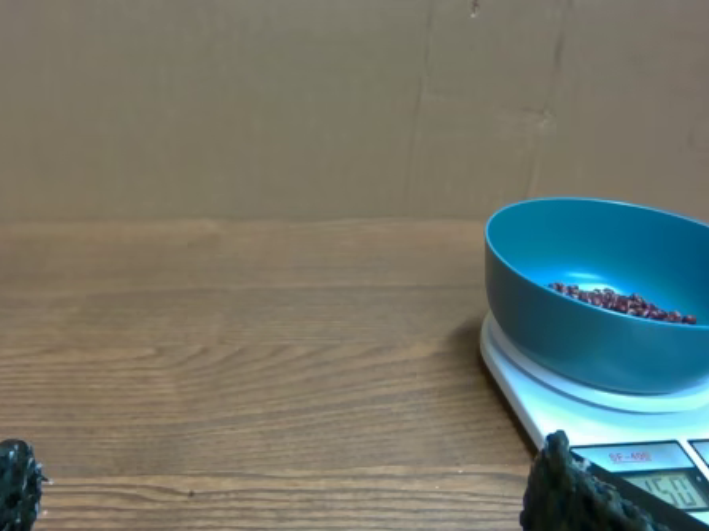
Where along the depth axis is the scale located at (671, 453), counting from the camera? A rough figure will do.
From the viewpoint of this photo, the scale located at (671, 453) is 278 millimeters away.

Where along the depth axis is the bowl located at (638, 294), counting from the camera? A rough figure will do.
From the viewpoint of this photo, the bowl located at (638, 294) is 373 millimeters away.

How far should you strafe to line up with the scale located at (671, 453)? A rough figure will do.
The arm's lateral step to align the jaws with the scale located at (671, 453) is 208 millimeters right.

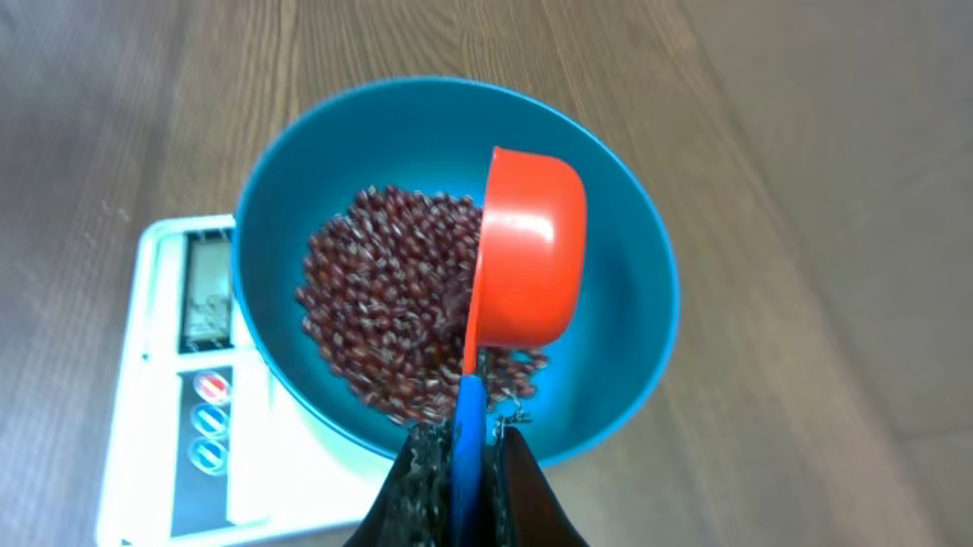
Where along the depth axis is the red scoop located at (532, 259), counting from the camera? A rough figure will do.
From the viewpoint of this photo, the red scoop located at (532, 259) is 134 millimeters away.

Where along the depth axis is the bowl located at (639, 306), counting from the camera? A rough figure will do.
From the viewpoint of this photo, the bowl located at (639, 306) is 207 millimeters away.

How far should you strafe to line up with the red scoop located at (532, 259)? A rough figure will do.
The arm's lateral step to align the jaws with the red scoop located at (532, 259) is 13 millimeters right.

